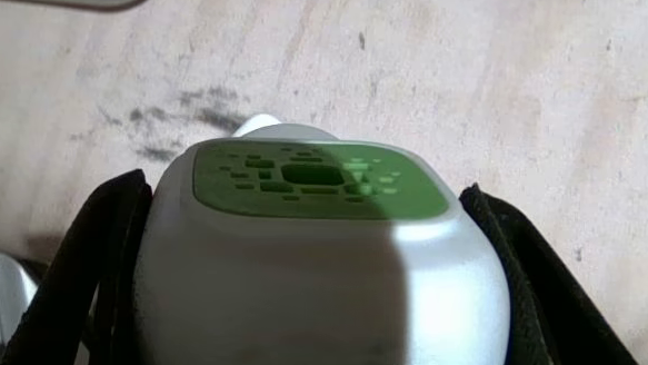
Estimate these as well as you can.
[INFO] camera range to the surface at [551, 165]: 0.26 m
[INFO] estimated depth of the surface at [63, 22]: 0.23 m
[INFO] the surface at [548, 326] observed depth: 0.10 m
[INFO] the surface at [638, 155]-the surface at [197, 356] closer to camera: the surface at [197, 356]
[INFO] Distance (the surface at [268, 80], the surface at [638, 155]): 0.13 m
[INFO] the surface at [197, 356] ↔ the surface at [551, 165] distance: 0.21 m
